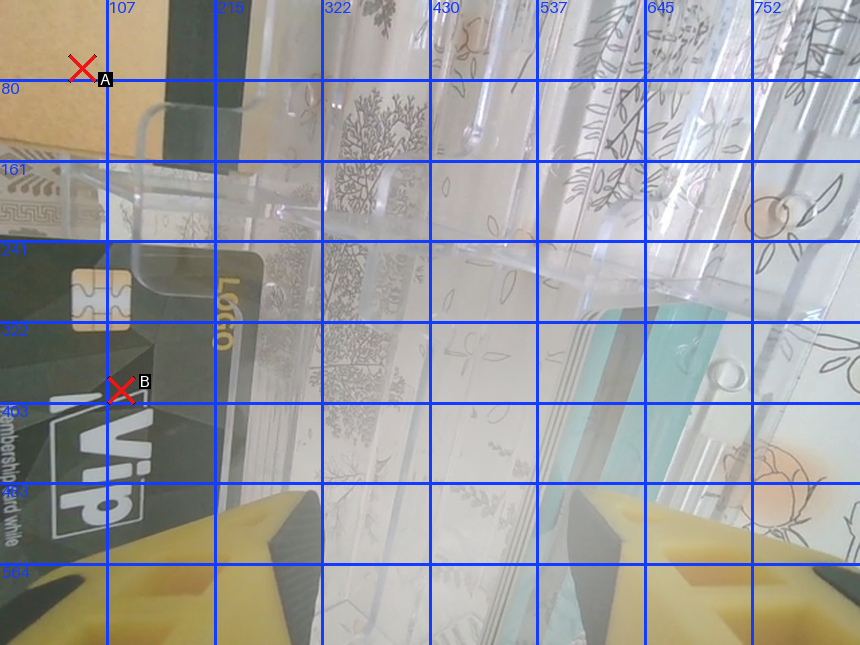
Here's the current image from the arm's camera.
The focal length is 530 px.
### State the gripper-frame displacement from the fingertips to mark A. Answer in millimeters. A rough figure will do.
left 54, up 72, forward 16

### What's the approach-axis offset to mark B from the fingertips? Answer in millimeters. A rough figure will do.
10

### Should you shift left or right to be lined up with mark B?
left

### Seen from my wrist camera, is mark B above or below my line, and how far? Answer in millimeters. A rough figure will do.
up 20

